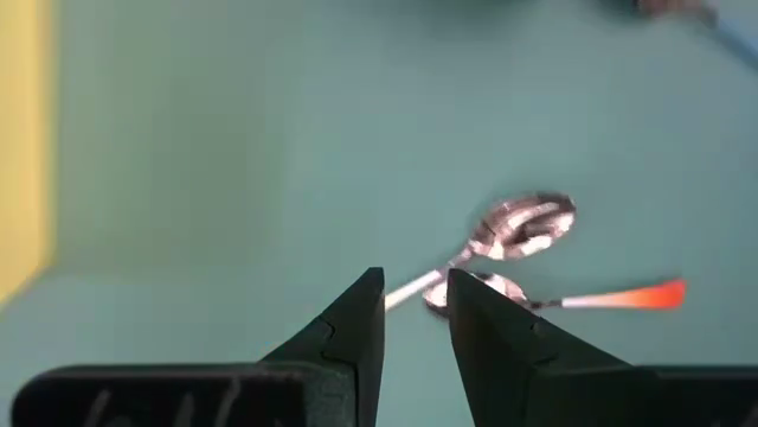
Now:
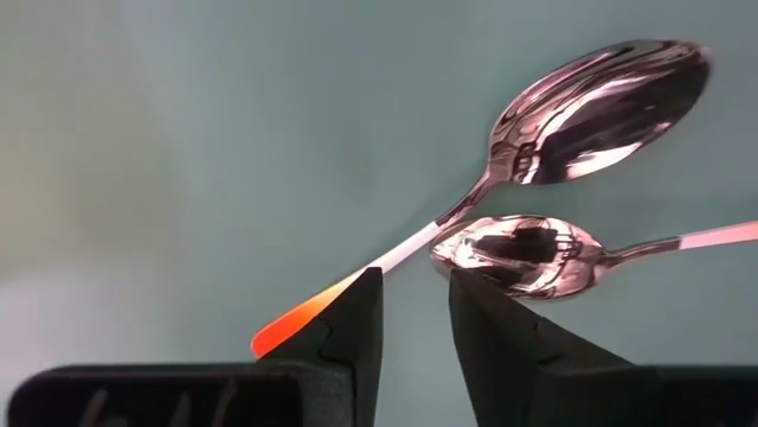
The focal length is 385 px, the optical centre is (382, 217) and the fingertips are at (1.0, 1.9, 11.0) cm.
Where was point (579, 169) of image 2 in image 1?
[523, 251]
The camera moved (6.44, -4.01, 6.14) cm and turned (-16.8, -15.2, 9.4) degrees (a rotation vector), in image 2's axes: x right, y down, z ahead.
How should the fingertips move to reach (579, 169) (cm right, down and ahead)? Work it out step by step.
In image 1: (523, 251)
Lens distortion: small
Corrected for the turn = (523, 251) rotated by (16.8, 15.2, -9.4) degrees = (656, 95)
Shift in x = 656 - 579 = 77 px
Pixels from centre = 656 - 382 = 274 px
Depth = (focal length × move right - pixels from centre × move ahead) / shift = (385 × 6.44 - 274 × 6.14) / 77 = (2479.4 - 1682.36) / 77 = 797.04 / 77 = 10.4 cm
Right of the camera = (x - centre x) × depth / focal length = (579 - 382) × 10.4 / 385 = 5.3 cm
Down from the camera = (y - centre y) × depth / focal length = (169 - 217) × 10.4 / 385 = -1.3 cm
From the fingertips = (right, down, depth) - fingertips = (5.3, -1.3, 10.4) - (1.0, 1.9, 11.0) = (4.3, -3.2, -0.6) cm
Between the fingers? no
